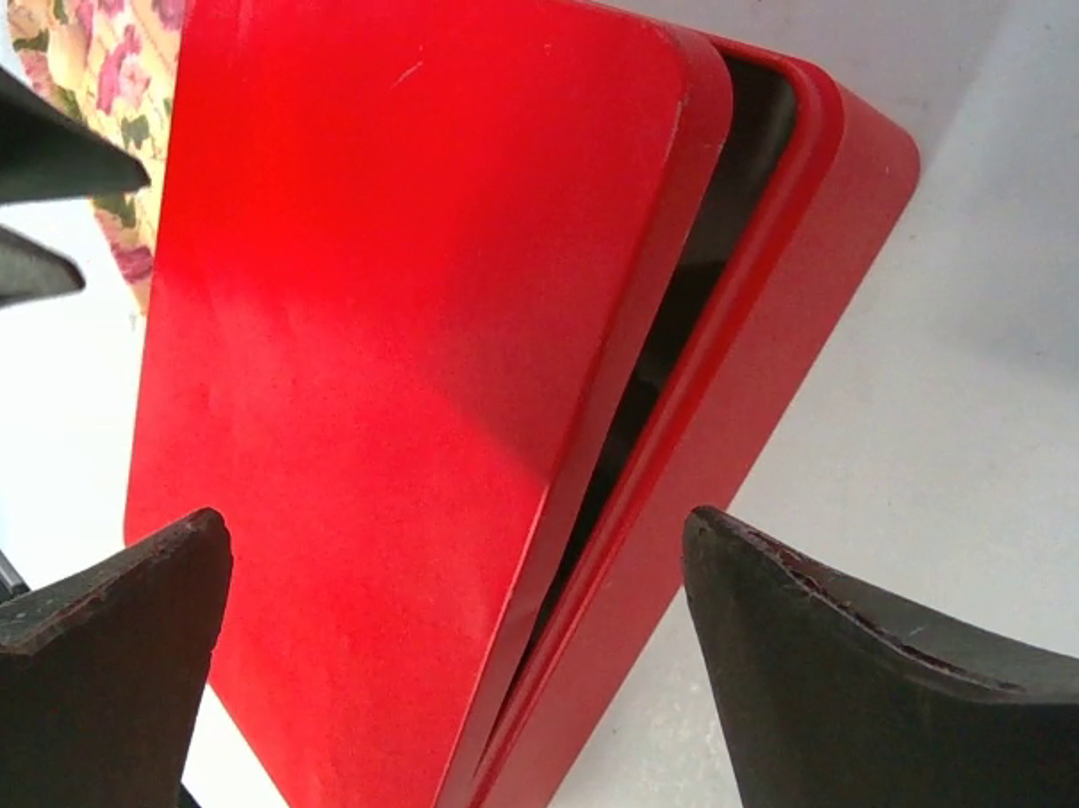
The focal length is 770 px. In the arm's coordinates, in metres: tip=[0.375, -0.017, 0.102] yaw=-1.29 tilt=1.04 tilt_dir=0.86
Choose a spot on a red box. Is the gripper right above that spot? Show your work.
Red box: at (446, 156)
Spot straight below the gripper: (493, 512)
Gap right in the picture ~ -0.009 m
Gap up in the picture ~ 0.072 m
Picture right, in the arm's axes = (cos(yaw), sin(yaw)) = (cos(-1.29), sin(-1.29)) = (0.277, -0.961)
Picture up, in the arm's axes = (-sin(yaw), cos(yaw)) = (0.961, 0.277)
Move = gap right * picture right + gap up * picture up = -0.009 * (0.277, -0.961) + 0.072 * (0.961, 0.277) = (0.067, 0.029) m
Goal = tip + move = (0.375, -0.017) + (0.067, 0.029) = (0.442, 0.012) m
Distance to move = sqrt(0.067**2 + 0.029**2) = 0.073 m
Lined up (within 0.02 m)? 0.073 >= 0.02, so no
